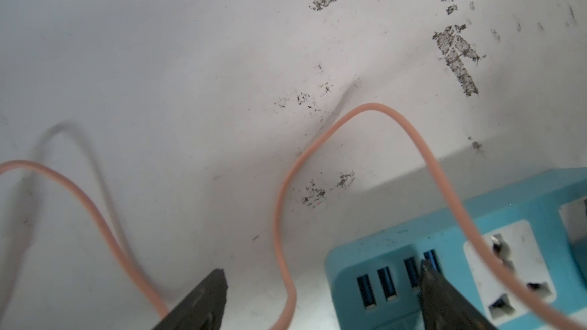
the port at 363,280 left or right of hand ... Right
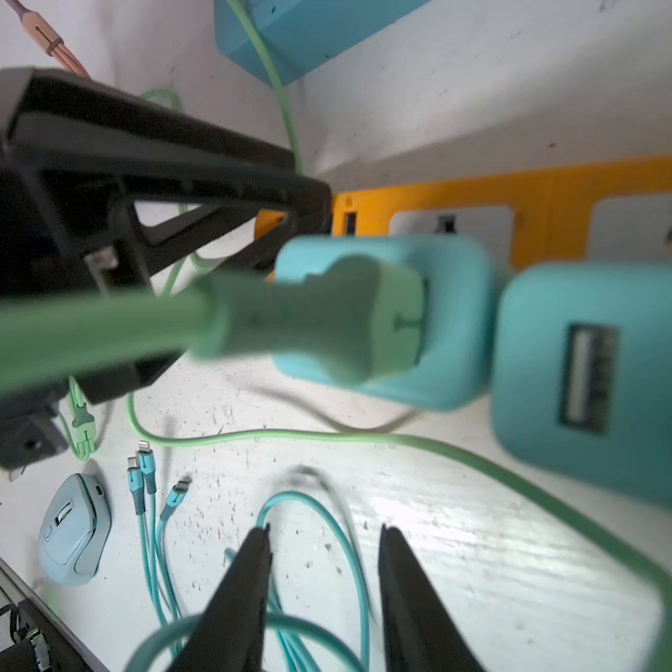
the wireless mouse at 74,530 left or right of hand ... Left
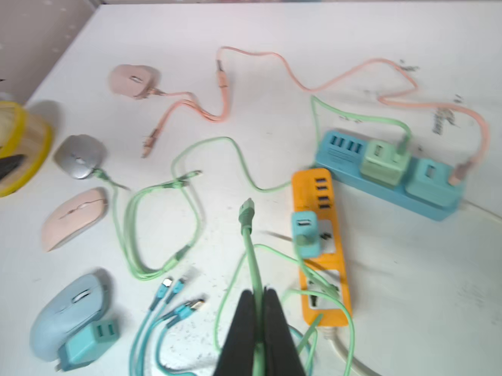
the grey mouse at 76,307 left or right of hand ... Left
